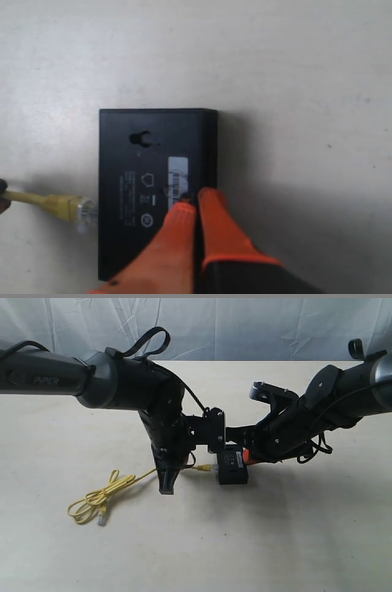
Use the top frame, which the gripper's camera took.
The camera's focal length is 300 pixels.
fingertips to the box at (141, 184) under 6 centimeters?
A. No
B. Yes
B
